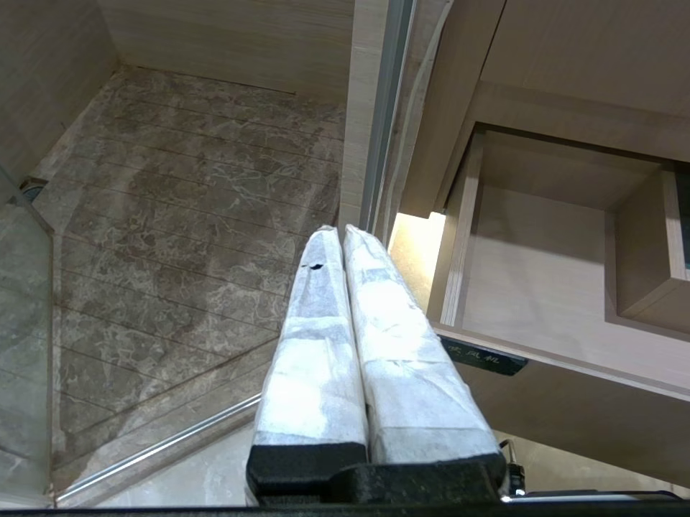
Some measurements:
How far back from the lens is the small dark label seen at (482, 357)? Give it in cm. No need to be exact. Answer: Looks like 47 cm.
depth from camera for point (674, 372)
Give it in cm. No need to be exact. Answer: 67 cm or so.
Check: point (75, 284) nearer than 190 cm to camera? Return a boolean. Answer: true
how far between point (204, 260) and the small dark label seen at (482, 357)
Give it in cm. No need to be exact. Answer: Close to 63 cm.
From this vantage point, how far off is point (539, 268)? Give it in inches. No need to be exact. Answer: Roughly 29 in.
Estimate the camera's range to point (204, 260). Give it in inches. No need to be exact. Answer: Around 37 in.
